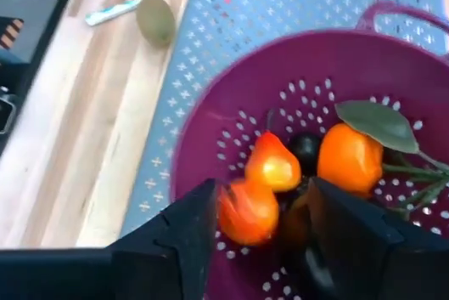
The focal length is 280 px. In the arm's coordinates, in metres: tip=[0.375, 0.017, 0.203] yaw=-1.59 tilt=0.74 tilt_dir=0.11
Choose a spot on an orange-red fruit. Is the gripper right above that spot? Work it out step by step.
Orange-red fruit: at (249, 211)
Going straight down, the gripper lands at: (271, 201)
Offset right in the image ≈ -0.010 m
Offset up in the image ≈ -0.004 m
Image right, in the arm's axes = (cos(yaw), sin(yaw)) = (cos(-1.59), sin(-1.59)) = (-0.019, -1.000)
Image up, in the arm's axes = (-sin(yaw), cos(yaw)) = (1.000, -0.019)
Move = offset right * image right + offset up * image up = -0.010 * (-0.019, -1.000) + (-0.004) * (1.000, -0.019) = (-0.004, 0.010) m
Goal = tip + move = (0.375, 0.017) + (-0.004, 0.010) = (0.371, 0.027) m
Distance to move = sqrt((-0.004)^2 + 0.010^2) = 0.011 m
Lined up (within 0.02 m)? 0.011 < 0.02, so yes
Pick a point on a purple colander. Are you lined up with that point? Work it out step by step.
Purple colander: at (227, 121)
Going straight down, the gripper lands at: (271, 201)
Offset right in the image ≈ -0.023 m
Offset up in the image ≈ 0.046 m
Image right, in the arm's axes = (cos(yaw), sin(yaw)) = (cos(-1.59), sin(-1.59)) = (-0.019, -1.000)
Image up, in the arm's axes = (-sin(yaw), cos(yaw)) = (1.000, -0.019)
Move = offset right * image right + offset up * image up = -0.023 * (-0.019, -1.000) + 0.046 * (1.000, -0.019) = (0.046, 0.022) m
Goal = tip + move = (0.375, 0.017) + (0.046, 0.022) = (0.421, 0.039) m
Distance to move = sqrt(0.046^2 + 0.022^2) = 0.051 m
Lined up (within 0.02 m)? 0.051 >= 0.02, so no
